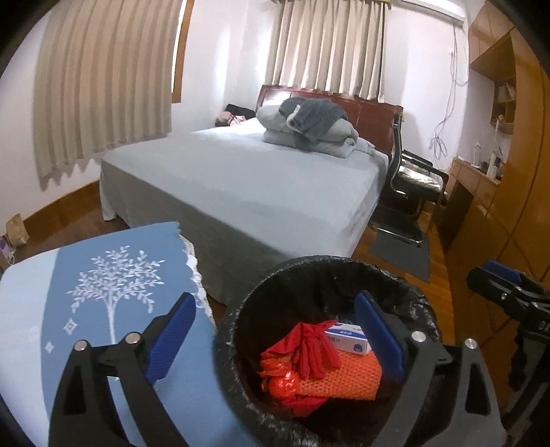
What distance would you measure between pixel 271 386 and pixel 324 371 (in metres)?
0.091

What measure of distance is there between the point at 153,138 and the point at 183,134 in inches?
21.80

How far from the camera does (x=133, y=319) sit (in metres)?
0.238

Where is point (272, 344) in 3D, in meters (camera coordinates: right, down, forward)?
(-0.004, 0.183, 0.319)

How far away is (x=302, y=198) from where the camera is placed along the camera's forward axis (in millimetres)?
700

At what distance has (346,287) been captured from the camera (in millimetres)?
376

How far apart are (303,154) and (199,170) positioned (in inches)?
27.95

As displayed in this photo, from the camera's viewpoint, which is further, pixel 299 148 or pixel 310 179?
pixel 299 148

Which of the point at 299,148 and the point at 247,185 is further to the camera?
the point at 299,148

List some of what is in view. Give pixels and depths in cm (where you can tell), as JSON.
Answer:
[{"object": "red cloth", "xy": [311, 347], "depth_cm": 31.8}, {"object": "black bag", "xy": [309, 266], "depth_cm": 36.0}, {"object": "blue tree-print cloth", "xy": [86, 309]}, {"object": "black chair", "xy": [409, 193], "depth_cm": 127.2}, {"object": "grey bed", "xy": [258, 182], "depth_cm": 78.3}]

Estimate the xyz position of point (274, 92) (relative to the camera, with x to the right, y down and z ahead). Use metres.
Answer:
(-0.009, -1.805, 2.235)

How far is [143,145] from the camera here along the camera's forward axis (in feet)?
4.025

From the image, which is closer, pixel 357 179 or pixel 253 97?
pixel 357 179

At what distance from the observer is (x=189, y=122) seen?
2190 mm

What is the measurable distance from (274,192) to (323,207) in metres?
0.180

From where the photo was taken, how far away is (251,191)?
0.703 metres

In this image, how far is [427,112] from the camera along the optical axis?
59.16 inches

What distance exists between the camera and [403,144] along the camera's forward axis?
182.5 centimetres
